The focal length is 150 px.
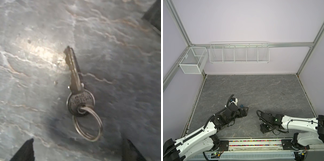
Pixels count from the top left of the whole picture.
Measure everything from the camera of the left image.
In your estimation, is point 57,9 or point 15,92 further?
point 15,92

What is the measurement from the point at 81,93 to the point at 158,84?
0.139ft

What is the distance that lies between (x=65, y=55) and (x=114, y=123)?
5.0 cm

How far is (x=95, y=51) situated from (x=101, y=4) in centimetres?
2.3

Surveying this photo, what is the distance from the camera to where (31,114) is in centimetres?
10.8

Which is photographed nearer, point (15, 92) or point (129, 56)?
point (129, 56)

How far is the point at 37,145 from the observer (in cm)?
11.8

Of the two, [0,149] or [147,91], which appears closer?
[147,91]

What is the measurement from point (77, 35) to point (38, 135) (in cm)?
7.6

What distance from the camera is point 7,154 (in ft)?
0.43

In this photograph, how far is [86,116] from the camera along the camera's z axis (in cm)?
9.9

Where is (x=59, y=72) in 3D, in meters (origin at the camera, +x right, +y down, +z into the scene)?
(-0.013, -0.005, 0.091)

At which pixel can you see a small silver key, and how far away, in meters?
(75,75), 0.088 meters

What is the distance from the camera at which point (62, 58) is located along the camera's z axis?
3.43 inches

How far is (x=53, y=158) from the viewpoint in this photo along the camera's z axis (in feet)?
0.40

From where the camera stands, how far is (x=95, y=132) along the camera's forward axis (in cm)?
10.2

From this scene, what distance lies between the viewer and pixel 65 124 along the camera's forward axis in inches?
4.14

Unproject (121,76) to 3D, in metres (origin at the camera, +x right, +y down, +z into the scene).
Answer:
(0.023, -0.002, 0.084)
